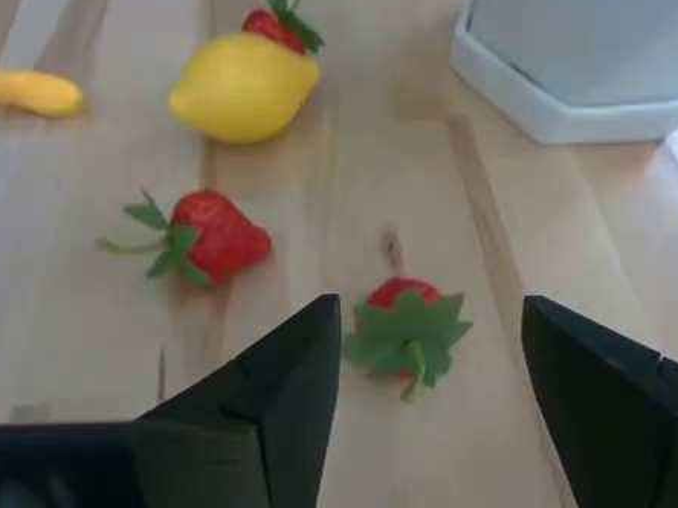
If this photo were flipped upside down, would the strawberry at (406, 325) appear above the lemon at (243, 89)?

Yes

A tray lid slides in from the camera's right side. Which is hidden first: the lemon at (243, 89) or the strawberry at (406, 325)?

The strawberry

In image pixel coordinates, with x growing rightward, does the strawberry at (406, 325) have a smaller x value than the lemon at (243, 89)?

No

